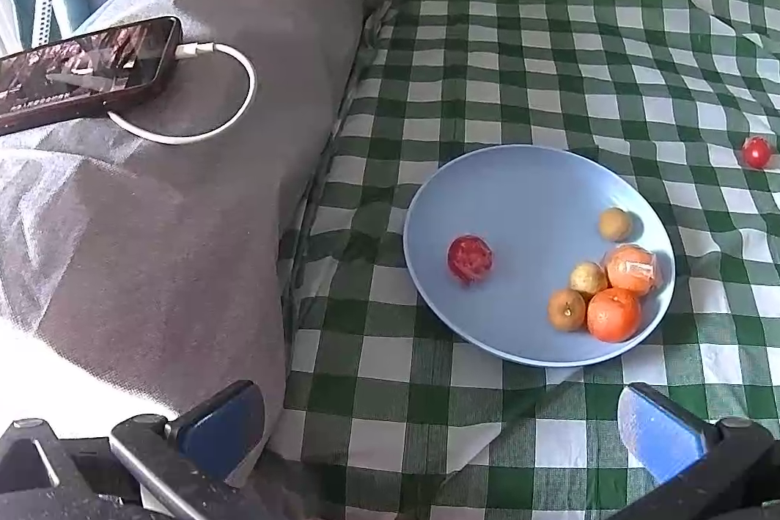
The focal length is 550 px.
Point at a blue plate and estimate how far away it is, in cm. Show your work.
Position in the image: (535, 204)
Edges: (413, 199), (665, 311)
Span in the image = sqrt((665 - 413)^2 + (311 - 199)^2) = 276 px
True span ≈ 19.5 cm
Distance from the camera = focal length * true span / span in the image = 550 * 19.5 / 276 = 38.9 cm
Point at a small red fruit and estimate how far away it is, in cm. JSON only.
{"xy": [755, 150], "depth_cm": 46.8}
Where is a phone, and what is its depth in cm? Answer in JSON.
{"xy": [92, 75], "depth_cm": 25.0}
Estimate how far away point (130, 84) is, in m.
0.247
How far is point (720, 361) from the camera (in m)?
0.351
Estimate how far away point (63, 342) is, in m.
0.193
